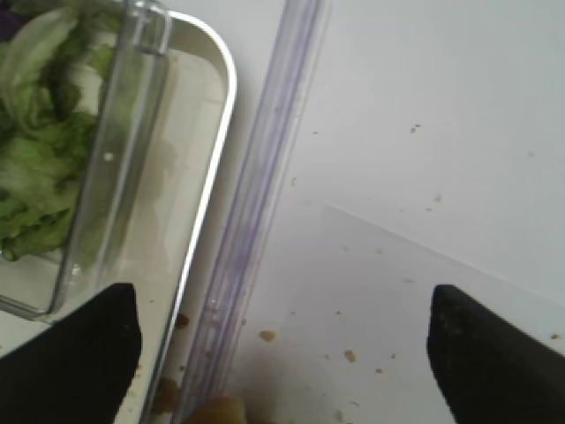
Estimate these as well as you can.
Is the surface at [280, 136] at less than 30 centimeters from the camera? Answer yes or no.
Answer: Yes.
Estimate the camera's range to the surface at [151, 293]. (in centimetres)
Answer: 21.8
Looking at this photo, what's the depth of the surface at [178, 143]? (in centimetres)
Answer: 21.5
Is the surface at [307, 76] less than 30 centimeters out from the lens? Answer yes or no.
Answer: Yes.
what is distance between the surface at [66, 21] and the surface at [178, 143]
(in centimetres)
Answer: 7.2
